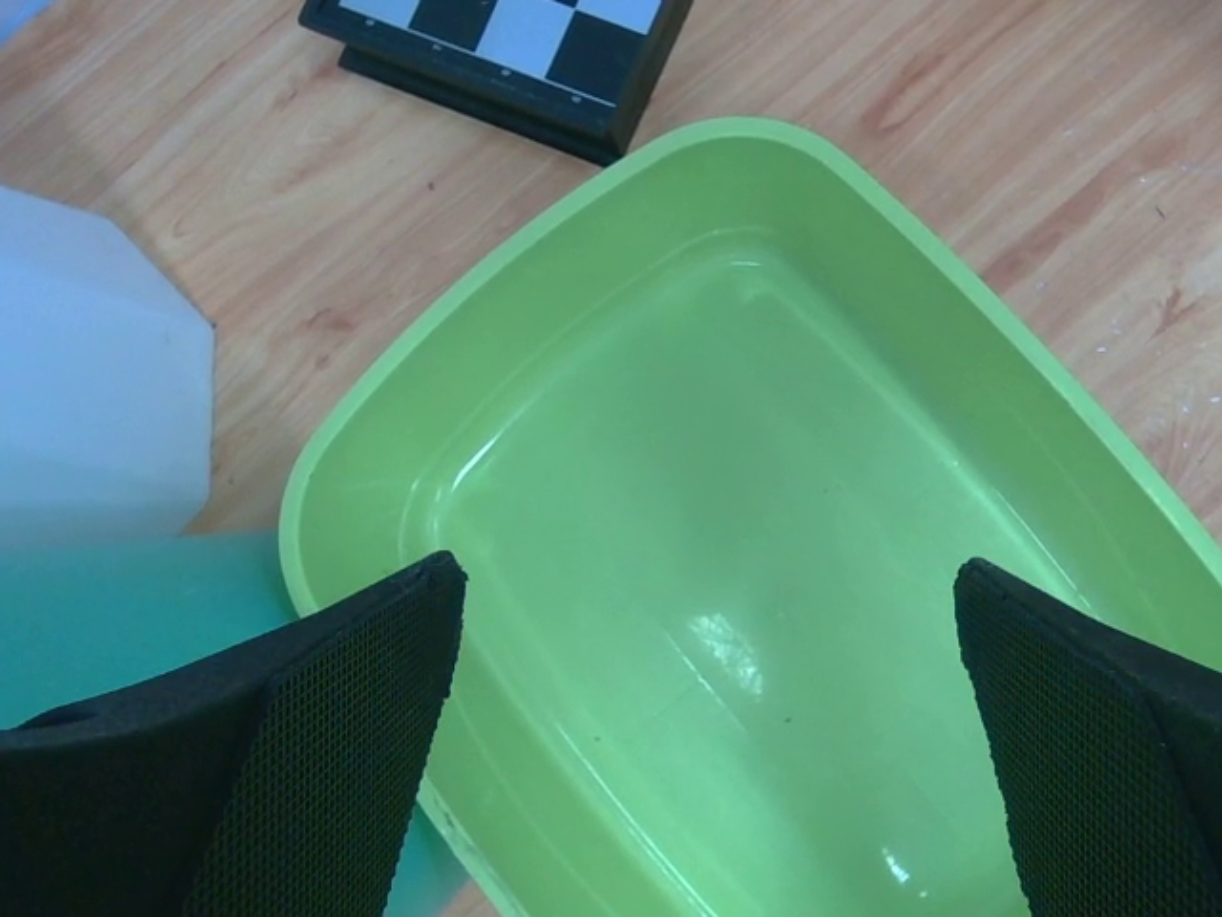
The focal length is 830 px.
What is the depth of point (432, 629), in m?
0.132
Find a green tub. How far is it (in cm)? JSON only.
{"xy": [720, 411], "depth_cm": 38.7}
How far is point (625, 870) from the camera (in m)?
0.373
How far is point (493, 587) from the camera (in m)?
0.390
